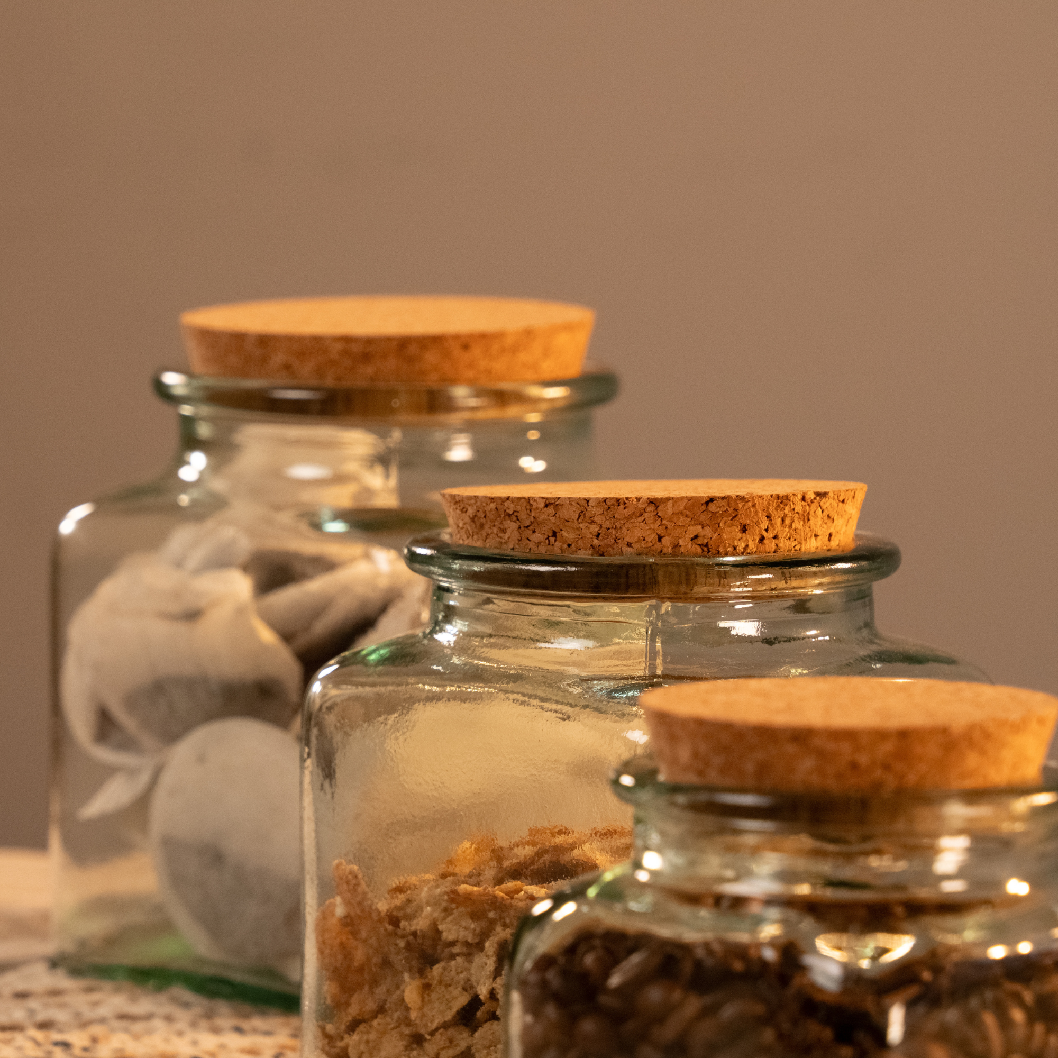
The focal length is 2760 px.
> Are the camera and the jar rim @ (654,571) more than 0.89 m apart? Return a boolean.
False
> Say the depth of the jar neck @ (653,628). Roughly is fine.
0.53 m.
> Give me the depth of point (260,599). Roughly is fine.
0.68 m.
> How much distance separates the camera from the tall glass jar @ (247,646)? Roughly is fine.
0.68 m.
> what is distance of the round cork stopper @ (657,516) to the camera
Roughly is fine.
0.52 m.
